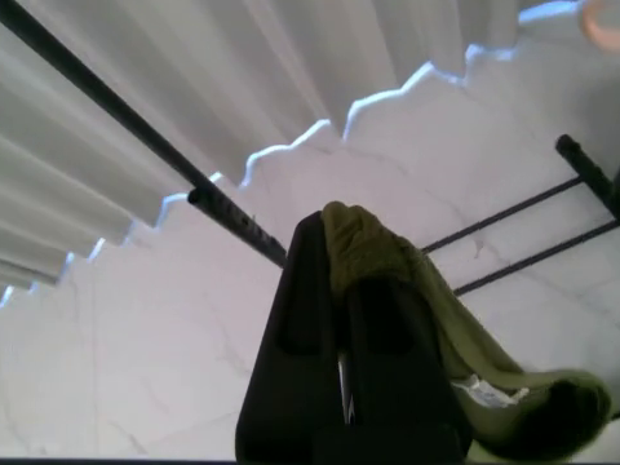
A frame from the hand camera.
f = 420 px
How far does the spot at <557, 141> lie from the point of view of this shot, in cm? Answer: Looks like 115.0 cm.
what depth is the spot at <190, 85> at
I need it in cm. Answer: 122.0 cm from the camera.
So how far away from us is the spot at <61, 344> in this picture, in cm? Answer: 155.5 cm from the camera.
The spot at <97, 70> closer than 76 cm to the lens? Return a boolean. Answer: false
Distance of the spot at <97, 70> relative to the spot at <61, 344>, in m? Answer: About 1.086 m, straight-line.
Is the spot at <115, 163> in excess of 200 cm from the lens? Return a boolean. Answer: false
